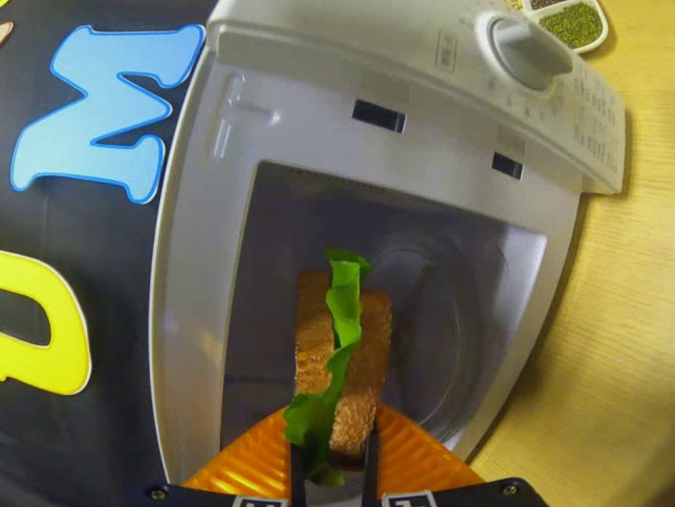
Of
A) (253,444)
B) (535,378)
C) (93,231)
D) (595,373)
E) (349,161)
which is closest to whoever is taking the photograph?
(253,444)

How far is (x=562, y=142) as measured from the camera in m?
0.12

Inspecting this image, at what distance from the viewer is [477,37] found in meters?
0.09

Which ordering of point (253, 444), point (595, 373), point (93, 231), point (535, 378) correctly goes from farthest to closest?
point (93, 231)
point (535, 378)
point (595, 373)
point (253, 444)

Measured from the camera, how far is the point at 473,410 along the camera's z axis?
20.4 centimetres

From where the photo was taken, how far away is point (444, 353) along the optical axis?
24.0 centimetres

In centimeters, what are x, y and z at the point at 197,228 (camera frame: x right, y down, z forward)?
(-4.8, -1.0, 10.7)

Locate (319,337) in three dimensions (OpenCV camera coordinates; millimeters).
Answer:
(-6, 34, 117)

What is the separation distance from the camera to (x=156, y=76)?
1.293 feet

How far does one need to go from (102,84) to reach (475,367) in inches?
25.04

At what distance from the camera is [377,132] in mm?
120

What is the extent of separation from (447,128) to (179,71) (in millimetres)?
480

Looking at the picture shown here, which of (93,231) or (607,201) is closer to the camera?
(607,201)

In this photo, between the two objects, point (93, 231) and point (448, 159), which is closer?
point (448, 159)

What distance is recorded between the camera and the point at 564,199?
172 millimetres

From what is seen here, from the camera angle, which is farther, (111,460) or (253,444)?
(111,460)

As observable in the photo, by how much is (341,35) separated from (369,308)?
4.19 inches

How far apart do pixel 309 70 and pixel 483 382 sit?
0.23 meters

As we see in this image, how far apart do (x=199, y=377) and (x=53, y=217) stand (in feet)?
1.56

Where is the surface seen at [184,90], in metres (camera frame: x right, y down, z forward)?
(-0.231, -0.287, 0.420)

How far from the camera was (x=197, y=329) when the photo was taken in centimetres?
11.7

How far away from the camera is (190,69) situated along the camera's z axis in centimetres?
41.4

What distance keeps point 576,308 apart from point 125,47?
689 mm
